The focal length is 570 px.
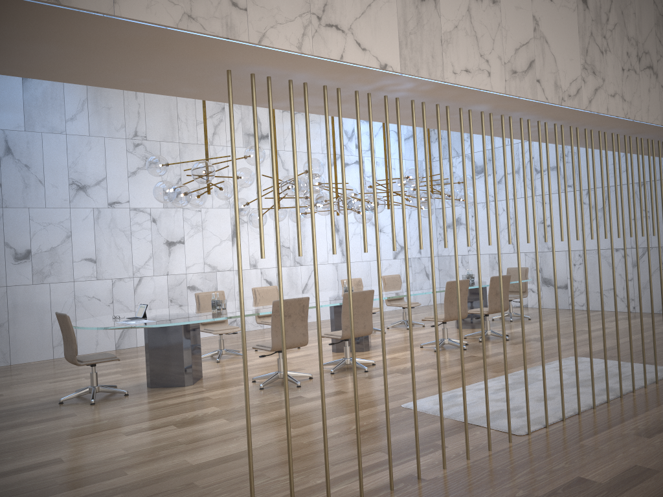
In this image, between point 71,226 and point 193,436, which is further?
point 71,226

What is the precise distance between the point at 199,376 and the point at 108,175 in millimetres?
4743

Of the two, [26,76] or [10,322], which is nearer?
[26,76]

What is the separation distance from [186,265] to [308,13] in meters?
8.53

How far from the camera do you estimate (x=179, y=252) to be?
10.8m

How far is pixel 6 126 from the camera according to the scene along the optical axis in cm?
919

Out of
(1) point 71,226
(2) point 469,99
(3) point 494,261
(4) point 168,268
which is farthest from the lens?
(3) point 494,261

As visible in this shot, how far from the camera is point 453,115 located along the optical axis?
4.50 meters

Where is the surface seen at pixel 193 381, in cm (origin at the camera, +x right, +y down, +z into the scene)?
(-165, 159, 687)

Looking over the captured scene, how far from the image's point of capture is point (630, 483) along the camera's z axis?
135 inches

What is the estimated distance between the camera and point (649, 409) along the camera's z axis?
4874 millimetres

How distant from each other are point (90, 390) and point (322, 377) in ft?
14.0

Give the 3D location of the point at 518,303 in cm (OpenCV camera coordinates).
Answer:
(432, 127, 1322)

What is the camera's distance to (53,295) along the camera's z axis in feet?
31.2

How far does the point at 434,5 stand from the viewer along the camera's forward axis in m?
3.54

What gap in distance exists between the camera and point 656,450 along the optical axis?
394 centimetres

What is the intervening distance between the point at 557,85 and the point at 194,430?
13.5 feet

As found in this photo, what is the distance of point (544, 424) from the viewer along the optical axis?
4.59m

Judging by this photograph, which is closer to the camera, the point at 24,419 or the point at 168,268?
the point at 24,419

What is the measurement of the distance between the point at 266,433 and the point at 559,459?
2291 mm

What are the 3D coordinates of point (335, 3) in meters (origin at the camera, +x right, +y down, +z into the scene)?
(0.02, -1.31, 3.06)

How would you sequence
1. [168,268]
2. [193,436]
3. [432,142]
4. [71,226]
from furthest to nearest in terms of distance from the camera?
[432,142], [168,268], [71,226], [193,436]

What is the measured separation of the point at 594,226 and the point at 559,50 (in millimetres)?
8276
